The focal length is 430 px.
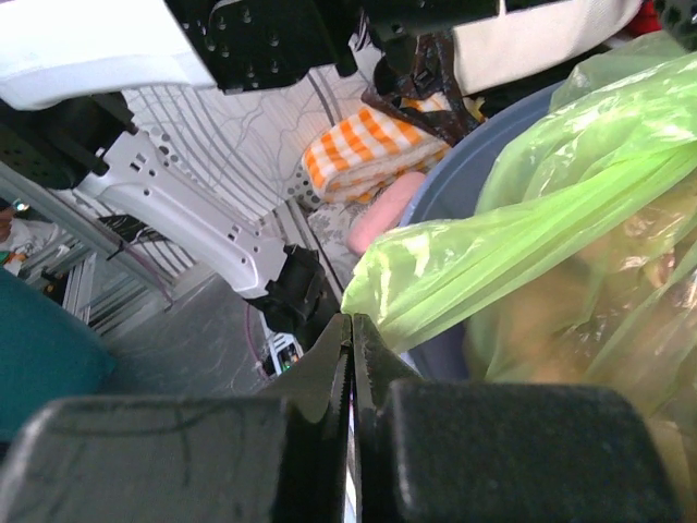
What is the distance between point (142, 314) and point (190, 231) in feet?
1.511

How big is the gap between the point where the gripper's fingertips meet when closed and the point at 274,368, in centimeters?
46.4

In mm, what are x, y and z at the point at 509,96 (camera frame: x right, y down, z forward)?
(225, -242, 595)

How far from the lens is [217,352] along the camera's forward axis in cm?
65.5

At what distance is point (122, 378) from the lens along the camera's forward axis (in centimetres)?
70.1

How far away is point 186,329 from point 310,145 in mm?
380

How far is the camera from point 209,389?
62.1cm

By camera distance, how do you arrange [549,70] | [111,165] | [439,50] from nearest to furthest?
[111,165], [549,70], [439,50]

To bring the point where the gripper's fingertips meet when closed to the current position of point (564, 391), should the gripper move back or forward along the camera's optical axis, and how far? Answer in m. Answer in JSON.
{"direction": "back", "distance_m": 0.115}

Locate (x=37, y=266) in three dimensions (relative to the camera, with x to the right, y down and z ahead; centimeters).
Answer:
(-46.5, -0.2, 62.1)

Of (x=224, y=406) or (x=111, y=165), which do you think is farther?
(x=111, y=165)

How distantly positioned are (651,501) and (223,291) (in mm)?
736

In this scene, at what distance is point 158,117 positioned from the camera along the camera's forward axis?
0.650m

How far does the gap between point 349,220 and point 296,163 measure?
6.78 inches

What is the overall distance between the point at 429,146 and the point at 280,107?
0.262m

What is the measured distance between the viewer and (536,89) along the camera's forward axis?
1.853 ft

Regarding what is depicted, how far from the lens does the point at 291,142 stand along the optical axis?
2.479 feet

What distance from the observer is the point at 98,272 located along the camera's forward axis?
778mm

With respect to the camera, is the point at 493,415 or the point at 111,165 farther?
the point at 111,165

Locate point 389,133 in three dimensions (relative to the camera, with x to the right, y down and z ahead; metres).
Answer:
(0.061, -0.208, 0.658)

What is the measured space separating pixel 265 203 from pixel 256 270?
0.421 m

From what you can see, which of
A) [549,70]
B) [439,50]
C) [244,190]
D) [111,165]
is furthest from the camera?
[244,190]

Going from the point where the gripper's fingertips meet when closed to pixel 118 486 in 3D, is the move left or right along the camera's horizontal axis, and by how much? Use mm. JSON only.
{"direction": "left", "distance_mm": 16}

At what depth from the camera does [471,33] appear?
63.5 cm

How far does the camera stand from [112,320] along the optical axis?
78.3cm

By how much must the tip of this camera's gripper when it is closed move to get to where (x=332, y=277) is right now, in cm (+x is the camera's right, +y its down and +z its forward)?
(-2.6, -0.4, 48.7)

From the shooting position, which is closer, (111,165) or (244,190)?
(111,165)
